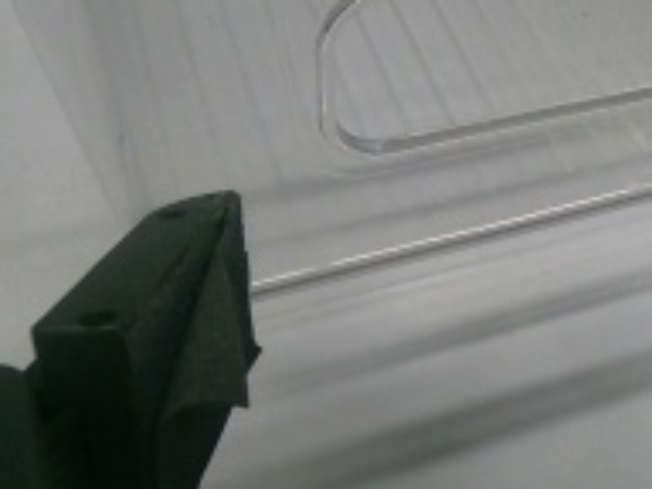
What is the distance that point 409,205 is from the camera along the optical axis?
162mm

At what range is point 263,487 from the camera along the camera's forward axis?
131 mm

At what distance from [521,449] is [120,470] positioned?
0.08 m

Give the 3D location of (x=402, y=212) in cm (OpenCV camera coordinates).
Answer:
(1.7, -0.7, 16.2)

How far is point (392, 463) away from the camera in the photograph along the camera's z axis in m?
0.13

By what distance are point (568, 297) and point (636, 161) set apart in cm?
4.2

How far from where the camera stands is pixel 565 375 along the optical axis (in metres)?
0.14

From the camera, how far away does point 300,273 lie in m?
0.15

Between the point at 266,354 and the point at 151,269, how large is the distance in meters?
0.06

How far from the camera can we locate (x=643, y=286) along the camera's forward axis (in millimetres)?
151

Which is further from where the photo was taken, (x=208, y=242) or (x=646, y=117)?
(x=646, y=117)

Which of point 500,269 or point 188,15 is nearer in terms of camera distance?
point 188,15

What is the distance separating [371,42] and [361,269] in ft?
0.22

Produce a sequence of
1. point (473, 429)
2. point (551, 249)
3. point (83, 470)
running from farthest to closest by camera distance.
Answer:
point (551, 249) > point (473, 429) > point (83, 470)

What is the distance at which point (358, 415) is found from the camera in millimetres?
138

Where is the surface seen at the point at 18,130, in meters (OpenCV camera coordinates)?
(-0.067, -0.025, 0.177)

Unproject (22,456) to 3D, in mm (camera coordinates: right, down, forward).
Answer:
(-26, 19, 68)

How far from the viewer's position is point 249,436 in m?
0.14

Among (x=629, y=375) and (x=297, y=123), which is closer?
(x=297, y=123)

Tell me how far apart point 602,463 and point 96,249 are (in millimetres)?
109

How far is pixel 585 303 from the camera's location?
0.15m

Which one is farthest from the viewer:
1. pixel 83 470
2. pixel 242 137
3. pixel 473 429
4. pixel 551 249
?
pixel 551 249
